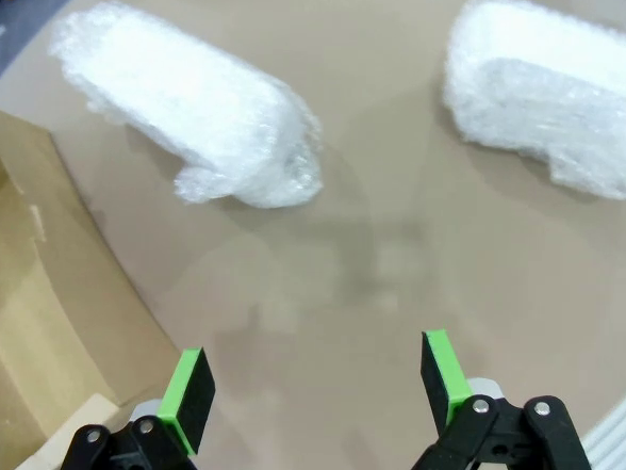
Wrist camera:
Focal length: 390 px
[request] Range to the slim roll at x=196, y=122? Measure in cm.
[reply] Close to 17.4 cm.
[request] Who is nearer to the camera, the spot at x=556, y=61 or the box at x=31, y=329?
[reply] The spot at x=556, y=61, it seems.
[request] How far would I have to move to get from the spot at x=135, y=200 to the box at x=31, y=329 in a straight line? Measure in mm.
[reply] roughly 155 mm
